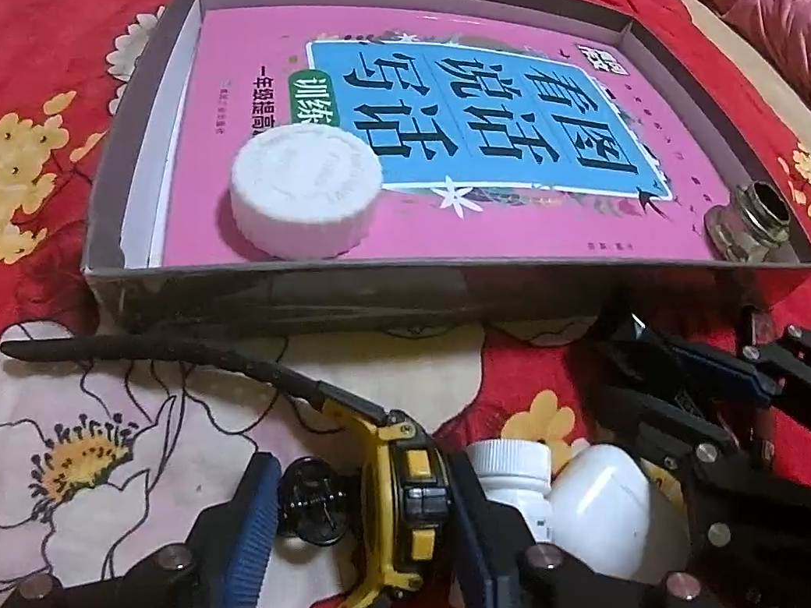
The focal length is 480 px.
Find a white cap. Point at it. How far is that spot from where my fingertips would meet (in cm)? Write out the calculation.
Where the fingertips would meet: pixel (362, 467), depth ≈ 13.1 cm
White cap: pixel (303, 196), depth ≈ 14.0 cm
Forward = object depth - fingertip depth = 14.0 - 13.1 = 0.9 cm
Right of the fingertips ≈ -1.8 cm
Down from the fingertips ≈ -7.9 cm
Total distance = sqrt(forward^2 + right^2 + down^2) = sqrt(0.9^2 + (-1.8)^2 + (-7.9)^2) = 8.2 cm
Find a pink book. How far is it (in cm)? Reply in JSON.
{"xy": [525, 133], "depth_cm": 19.5}
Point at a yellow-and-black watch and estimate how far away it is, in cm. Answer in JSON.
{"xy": [409, 500], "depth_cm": 10.1}
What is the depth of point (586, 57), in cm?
25.1
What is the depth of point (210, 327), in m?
0.134
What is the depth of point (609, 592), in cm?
6.8
